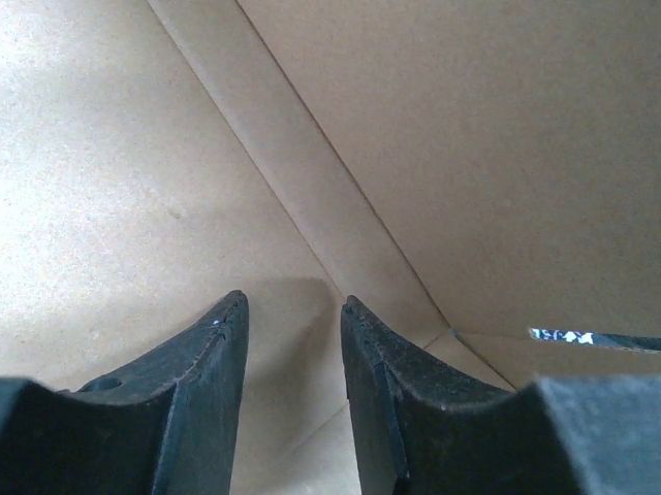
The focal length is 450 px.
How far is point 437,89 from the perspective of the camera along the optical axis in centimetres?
10.9

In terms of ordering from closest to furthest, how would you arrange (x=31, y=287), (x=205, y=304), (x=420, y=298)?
(x=31, y=287) → (x=205, y=304) → (x=420, y=298)

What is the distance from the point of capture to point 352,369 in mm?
118

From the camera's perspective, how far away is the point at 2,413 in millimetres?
31

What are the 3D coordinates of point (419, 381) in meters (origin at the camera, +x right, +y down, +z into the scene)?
(0.016, 0.023, 0.079)

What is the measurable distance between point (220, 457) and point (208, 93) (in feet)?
0.387

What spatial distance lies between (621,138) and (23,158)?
0.149 meters

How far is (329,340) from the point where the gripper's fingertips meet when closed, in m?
0.025

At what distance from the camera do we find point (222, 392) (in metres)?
0.100

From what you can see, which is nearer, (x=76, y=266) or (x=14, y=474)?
(x=14, y=474)

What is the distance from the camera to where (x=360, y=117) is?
13.9 centimetres

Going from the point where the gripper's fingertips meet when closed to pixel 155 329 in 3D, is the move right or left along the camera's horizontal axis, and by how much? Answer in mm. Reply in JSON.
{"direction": "left", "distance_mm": 42}

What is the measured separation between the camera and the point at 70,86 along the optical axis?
0.134m

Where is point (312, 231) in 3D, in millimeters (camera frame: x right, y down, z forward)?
(-7, -6, 165)

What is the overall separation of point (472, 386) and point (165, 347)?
2.46 inches

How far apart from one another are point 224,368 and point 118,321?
0.050m

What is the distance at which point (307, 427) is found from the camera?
0.510 ft

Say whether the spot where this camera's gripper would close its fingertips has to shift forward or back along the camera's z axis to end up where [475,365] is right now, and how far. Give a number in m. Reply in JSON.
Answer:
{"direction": "forward", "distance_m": 0.021}

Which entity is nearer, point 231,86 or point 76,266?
point 76,266

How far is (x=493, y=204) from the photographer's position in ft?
0.385

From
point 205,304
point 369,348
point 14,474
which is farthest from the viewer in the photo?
point 205,304

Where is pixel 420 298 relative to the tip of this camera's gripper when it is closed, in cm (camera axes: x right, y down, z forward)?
(4.7, 0.0, 2.5)

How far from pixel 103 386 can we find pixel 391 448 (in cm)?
4.8

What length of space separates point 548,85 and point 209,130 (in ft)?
0.351

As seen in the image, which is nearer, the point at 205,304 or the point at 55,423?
the point at 55,423

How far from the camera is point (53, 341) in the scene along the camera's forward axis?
0.404 feet

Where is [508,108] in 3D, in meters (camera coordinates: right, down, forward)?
(0.037, -0.029, 0.097)
